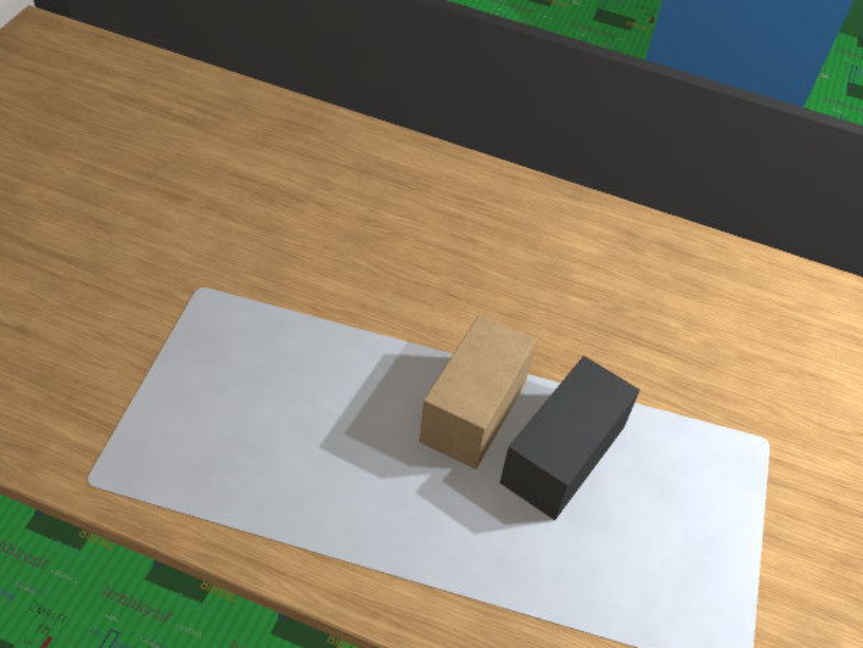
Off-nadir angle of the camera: 38°
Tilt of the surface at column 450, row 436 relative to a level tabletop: 90°
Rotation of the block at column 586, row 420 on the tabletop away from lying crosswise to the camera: 53°
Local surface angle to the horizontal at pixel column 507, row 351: 0°
